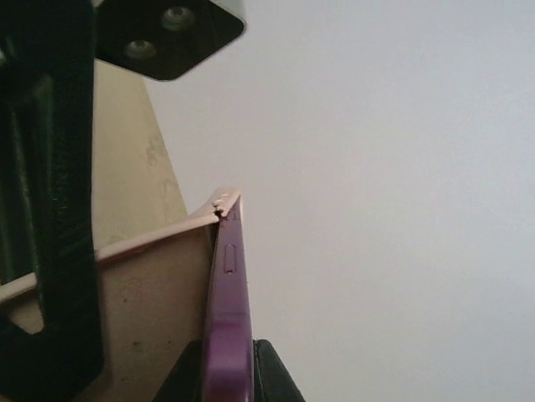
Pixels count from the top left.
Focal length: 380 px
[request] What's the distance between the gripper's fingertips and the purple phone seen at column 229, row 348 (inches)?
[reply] Roughly 1.0 in.
